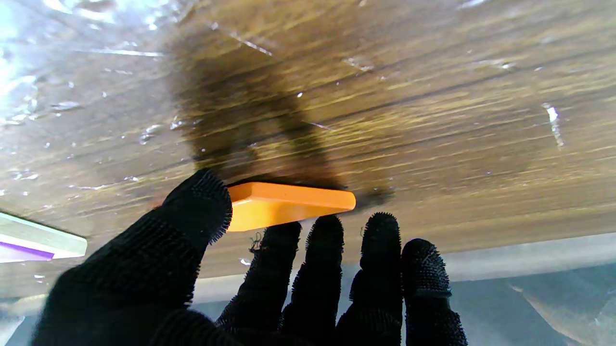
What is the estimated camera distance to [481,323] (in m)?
0.322

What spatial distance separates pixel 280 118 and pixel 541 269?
0.385 metres

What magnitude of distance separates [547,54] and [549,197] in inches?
5.03

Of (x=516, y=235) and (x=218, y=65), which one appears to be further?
(x=516, y=235)

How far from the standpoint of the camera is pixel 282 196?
11.1 cm

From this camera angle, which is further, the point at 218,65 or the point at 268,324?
the point at 268,324

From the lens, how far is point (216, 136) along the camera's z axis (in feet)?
0.278

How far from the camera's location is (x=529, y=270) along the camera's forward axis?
1.017 ft

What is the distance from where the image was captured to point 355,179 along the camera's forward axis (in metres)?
0.117

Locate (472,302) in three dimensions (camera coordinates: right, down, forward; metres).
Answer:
(0.218, 0.151, 0.332)

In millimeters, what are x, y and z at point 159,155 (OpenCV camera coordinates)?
(-49, -10, 92)

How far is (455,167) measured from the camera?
112 millimetres

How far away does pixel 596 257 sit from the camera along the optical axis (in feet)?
0.914

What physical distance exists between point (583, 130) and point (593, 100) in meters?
0.020

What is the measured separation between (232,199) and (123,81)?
0.189ft

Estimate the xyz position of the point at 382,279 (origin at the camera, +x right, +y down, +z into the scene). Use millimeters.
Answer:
(33, 39, 106)

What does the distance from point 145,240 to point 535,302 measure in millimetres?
420

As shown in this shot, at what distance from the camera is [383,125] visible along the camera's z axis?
0.274ft

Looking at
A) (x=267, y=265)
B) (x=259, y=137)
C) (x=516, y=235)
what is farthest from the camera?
(x=516, y=235)

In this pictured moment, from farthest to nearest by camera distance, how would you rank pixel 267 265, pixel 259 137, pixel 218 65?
pixel 267 265 → pixel 259 137 → pixel 218 65

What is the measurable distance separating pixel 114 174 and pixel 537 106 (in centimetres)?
14.7

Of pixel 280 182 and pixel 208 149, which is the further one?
pixel 280 182

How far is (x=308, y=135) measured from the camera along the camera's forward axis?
0.087 metres
